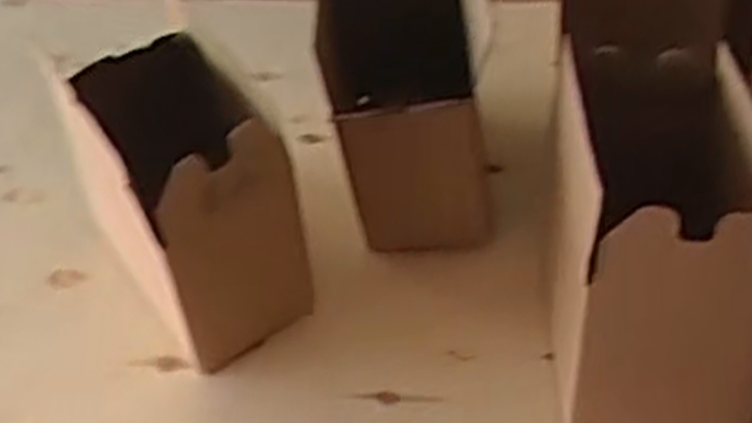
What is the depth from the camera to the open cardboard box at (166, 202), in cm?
76.8
